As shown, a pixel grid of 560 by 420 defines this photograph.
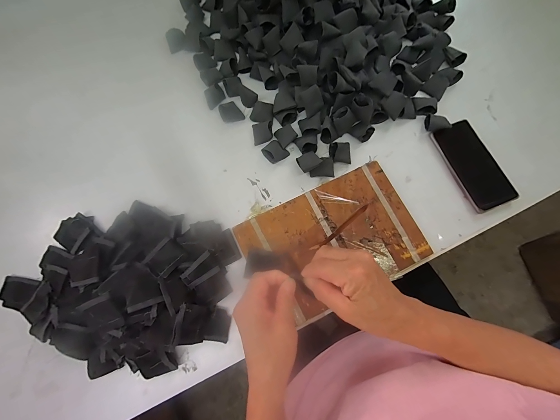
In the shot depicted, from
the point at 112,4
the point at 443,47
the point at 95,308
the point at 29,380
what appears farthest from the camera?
the point at 112,4

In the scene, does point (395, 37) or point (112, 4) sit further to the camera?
point (112, 4)

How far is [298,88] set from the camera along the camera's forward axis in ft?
1.383

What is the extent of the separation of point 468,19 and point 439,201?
2.187ft

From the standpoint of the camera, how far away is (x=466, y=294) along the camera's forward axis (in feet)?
3.571

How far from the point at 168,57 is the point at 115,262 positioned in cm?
43.1

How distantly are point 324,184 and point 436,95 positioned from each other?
0.285 m

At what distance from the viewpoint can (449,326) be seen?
0.778 feet

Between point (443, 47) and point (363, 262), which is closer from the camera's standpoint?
point (363, 262)

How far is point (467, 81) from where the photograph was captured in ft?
2.606

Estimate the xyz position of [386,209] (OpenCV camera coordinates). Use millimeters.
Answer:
(177, -2, 404)

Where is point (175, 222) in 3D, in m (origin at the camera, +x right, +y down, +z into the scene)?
(-0.169, 0.021, 0.394)

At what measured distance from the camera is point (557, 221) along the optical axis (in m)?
1.110

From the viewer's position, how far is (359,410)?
240mm

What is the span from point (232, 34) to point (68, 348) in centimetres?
60.4

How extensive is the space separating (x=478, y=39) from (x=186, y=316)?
3.410 feet

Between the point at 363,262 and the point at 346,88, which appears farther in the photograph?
the point at 346,88

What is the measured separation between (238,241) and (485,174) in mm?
438

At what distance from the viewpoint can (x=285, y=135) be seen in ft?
1.421

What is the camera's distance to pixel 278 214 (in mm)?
402

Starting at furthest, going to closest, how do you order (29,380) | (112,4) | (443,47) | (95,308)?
(112,4)
(443,47)
(29,380)
(95,308)

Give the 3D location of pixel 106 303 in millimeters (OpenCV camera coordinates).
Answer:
(-229, 123, 319)

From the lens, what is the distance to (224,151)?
449 millimetres
